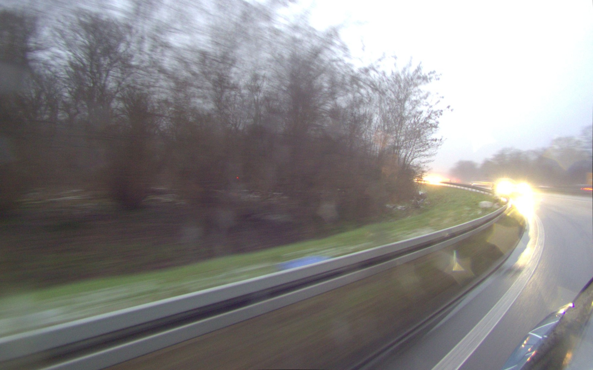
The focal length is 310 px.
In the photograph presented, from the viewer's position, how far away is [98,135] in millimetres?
7410

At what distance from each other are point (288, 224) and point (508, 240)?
7237 millimetres

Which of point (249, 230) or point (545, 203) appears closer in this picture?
point (249, 230)

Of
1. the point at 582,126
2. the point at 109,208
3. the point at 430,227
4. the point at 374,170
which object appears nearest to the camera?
the point at 430,227

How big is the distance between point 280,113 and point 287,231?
510 centimetres

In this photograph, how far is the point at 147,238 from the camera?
887cm

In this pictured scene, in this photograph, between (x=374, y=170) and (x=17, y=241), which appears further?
(x=374, y=170)

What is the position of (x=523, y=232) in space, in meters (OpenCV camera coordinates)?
(6.80, 1.44, 9.04)

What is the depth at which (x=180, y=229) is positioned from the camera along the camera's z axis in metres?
9.91

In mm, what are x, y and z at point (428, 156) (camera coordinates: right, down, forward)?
(14204, -2513, 31959)

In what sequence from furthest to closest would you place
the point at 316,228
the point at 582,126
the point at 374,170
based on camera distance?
1. the point at 582,126
2. the point at 374,170
3. the point at 316,228

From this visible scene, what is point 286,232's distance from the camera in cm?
1166

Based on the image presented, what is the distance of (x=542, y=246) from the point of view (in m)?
7.36

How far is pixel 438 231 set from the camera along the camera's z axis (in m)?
6.87

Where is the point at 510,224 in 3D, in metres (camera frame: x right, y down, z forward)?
(6.69, 1.28, 9.39)

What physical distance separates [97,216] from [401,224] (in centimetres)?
1061

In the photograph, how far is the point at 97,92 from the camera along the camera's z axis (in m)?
6.71

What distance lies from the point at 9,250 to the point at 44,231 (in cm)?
184

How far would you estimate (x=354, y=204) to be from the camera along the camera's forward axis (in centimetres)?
1540

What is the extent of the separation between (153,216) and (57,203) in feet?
20.0

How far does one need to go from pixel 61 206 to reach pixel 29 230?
537cm

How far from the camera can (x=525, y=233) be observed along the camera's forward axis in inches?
355
